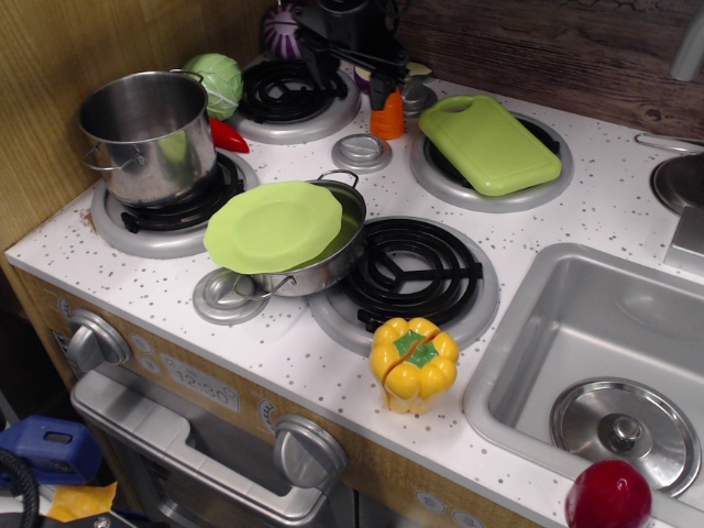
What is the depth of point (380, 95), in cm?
52.4
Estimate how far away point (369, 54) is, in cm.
49.8
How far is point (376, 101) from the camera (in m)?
0.537
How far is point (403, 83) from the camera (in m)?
0.511
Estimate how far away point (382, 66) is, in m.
0.507
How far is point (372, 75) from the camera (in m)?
0.513
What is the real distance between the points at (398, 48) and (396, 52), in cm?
0.3
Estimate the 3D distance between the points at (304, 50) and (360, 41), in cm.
5.8
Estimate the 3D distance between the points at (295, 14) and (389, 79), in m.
0.089
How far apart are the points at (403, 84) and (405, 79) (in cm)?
0.4
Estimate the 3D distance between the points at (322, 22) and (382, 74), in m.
0.061
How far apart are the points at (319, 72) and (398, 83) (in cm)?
7.7
